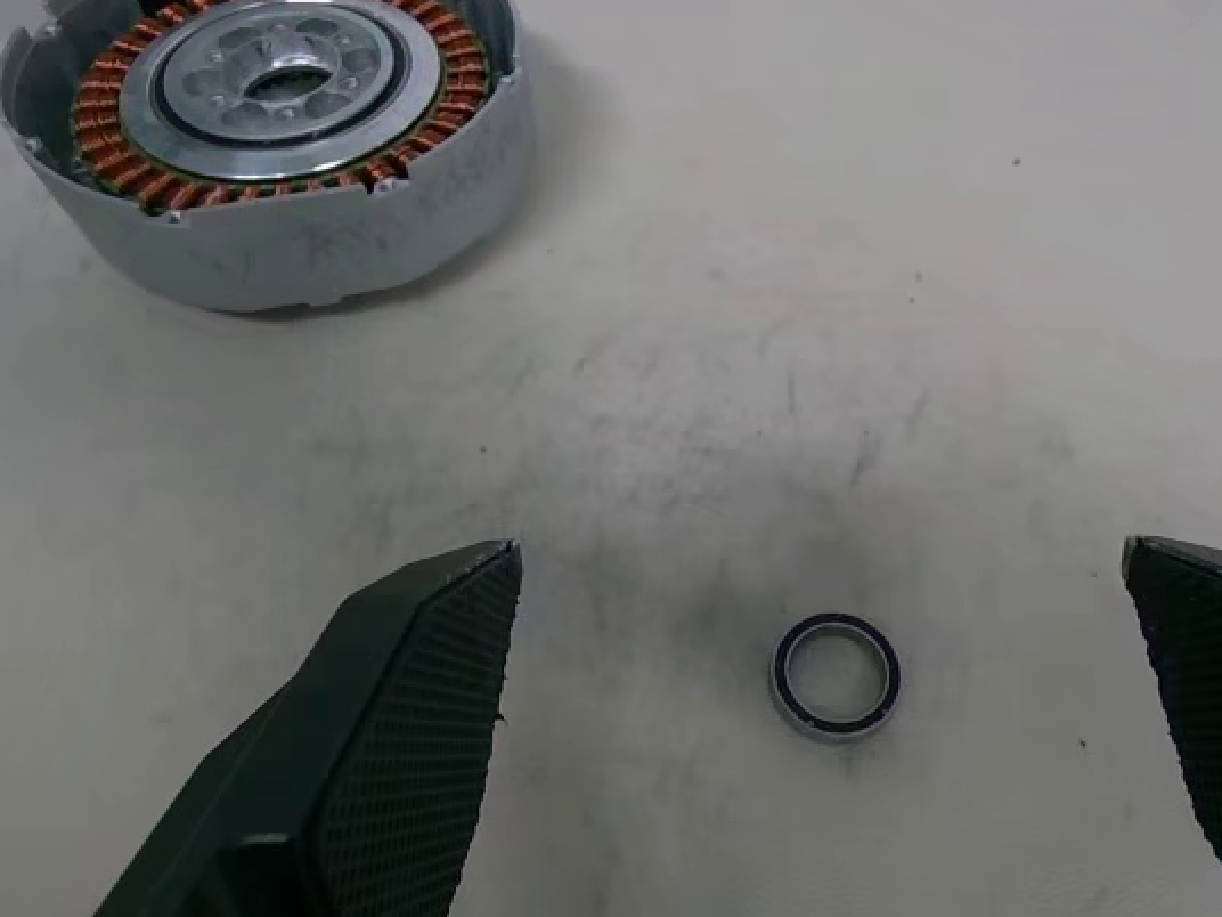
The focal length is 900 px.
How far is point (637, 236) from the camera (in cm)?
18.2
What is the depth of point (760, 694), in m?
0.137
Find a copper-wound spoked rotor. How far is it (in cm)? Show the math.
Position in the image: (251, 92)
Edge pixels: (73, 110), (485, 63)
Size in the image = sqrt((485 - 73)**2 + (110 - 63)**2) = 415 px
Physical size ~ 7.6 cm
Depth = focal length * physical size / size in the image = 900 * 7.6 / 415 = 16.5 cm
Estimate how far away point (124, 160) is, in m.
0.158
